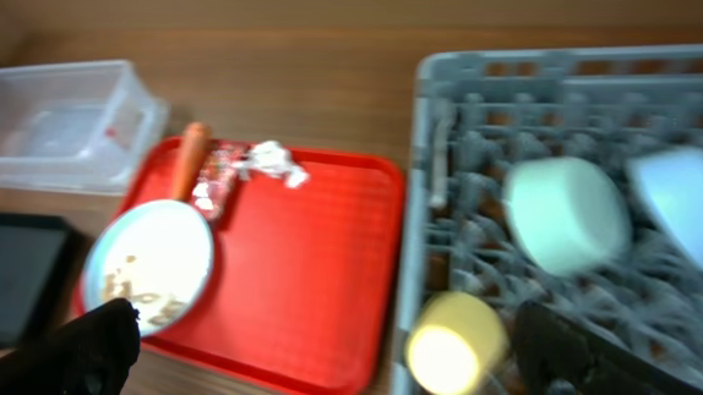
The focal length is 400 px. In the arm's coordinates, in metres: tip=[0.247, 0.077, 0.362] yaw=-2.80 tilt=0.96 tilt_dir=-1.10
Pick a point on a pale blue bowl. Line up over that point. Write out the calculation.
Pale blue bowl: pixel (677, 193)
Going straight down, the gripper lands at: (394, 382)
Offset right in the picture: about 0.255 m
Offset up in the picture: about 0.136 m
Picture right, in the arm's axes = (cos(yaw), sin(yaw)) = (cos(-2.80), sin(-2.80)) = (-0.942, -0.335)
Picture up, in the arm's axes = (-sin(yaw), cos(yaw)) = (0.335, -0.942)
Move = offset right * picture right + offset up * picture up = 0.255 * (-0.942, -0.335) + 0.136 * (0.335, -0.942) = (-0.195, -0.214) m
Goal = tip + move = (0.247, 0.077) + (-0.195, -0.214) = (0.052, -0.137) m
Distance to move = sqrt((-0.195)^2 + (-0.214)^2) = 0.290 m
Lined up before the move (within 0.02 m)? 0.290 >= 0.02, so no
